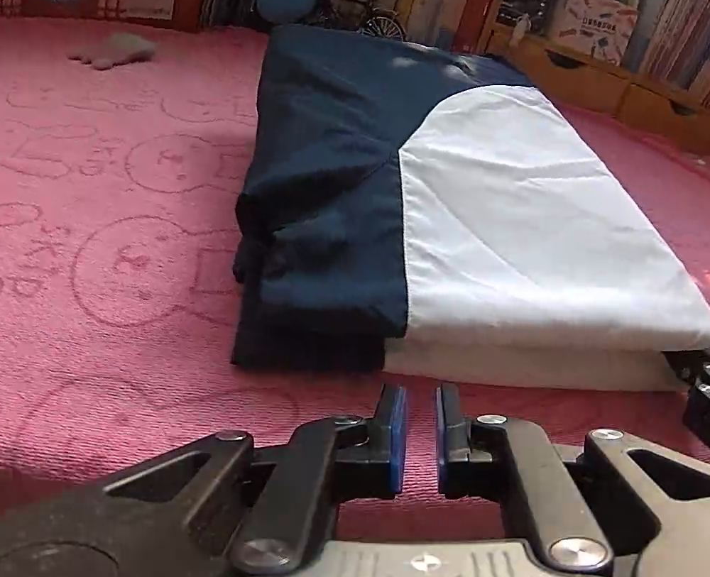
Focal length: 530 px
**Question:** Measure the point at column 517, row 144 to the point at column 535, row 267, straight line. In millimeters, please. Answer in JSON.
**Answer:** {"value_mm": 97}

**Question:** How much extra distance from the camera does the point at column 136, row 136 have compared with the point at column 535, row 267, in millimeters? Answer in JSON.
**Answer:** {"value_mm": 96}

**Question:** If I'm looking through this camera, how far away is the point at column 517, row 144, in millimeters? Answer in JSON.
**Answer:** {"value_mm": 279}

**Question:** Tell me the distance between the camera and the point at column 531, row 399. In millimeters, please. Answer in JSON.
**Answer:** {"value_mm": 212}

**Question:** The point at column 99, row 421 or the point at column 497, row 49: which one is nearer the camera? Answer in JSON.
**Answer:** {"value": "point at column 99, row 421"}

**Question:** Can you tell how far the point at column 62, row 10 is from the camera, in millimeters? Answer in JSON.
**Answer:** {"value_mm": 493}

